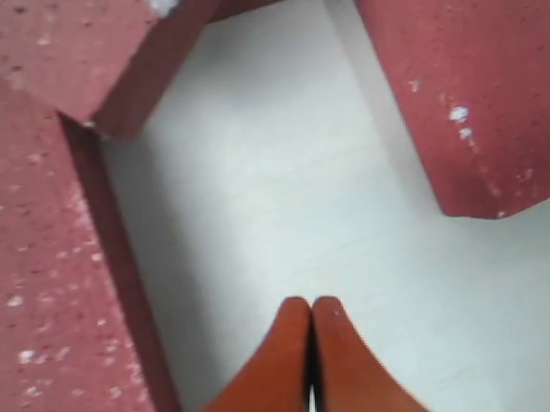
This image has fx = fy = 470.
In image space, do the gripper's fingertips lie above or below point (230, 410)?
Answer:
above
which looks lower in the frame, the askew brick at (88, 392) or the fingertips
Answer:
the askew brick at (88, 392)
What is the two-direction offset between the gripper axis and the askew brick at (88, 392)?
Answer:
left: 2.9 inches, down: 1.6 inches
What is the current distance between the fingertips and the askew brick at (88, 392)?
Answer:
3.4 inches
